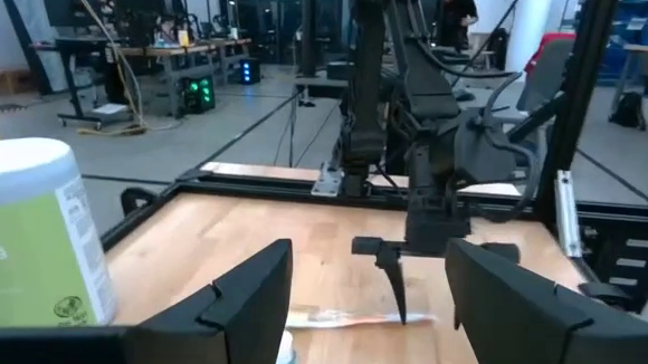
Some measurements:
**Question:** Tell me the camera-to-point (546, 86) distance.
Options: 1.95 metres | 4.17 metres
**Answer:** 1.95 metres

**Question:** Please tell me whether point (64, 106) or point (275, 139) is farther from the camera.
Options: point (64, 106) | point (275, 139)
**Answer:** point (64, 106)

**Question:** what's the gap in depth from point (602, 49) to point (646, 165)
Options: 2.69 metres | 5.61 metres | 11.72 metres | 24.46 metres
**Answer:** 2.69 metres

